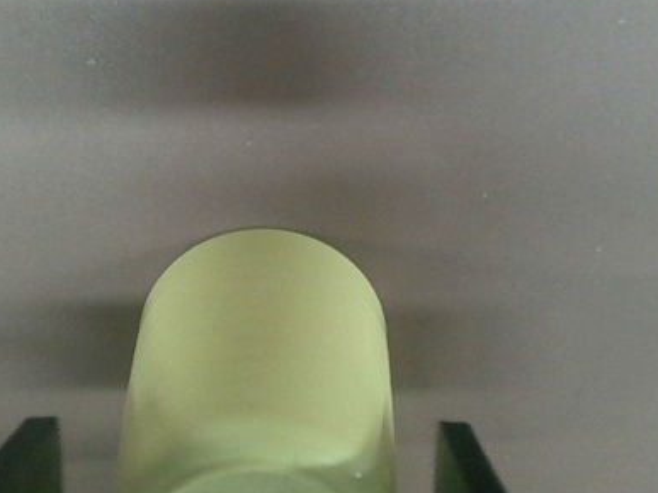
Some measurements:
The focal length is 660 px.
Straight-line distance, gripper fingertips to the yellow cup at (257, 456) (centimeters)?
4.7 centimeters
